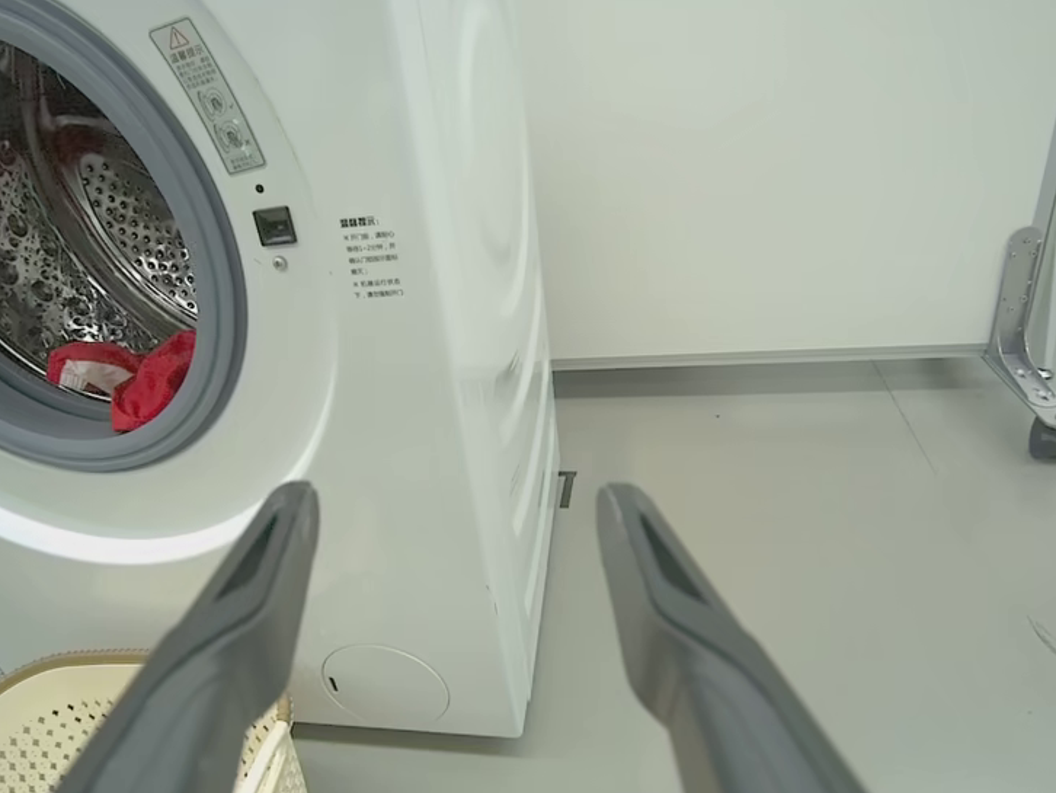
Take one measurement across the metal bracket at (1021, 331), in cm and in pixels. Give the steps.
Real span: about 20.8 cm
Edges: (1005, 257), (1040, 419)
Apparent span = sqrt((1040 - 1005)^2 + (419 - 257)^2) = 166 px
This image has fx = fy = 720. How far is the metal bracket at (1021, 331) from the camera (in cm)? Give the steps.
Distance from the camera = focal length * real span / apparent span = 720 * 20.8 / 166 = 90.2 cm
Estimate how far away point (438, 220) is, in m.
0.39
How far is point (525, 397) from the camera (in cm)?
64.2
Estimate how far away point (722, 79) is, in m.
0.82
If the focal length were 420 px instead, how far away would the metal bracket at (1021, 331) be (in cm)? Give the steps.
Distance from the camera = focal length * real span / apparent span = 420 * 20.8 / 166 = 52.6 cm
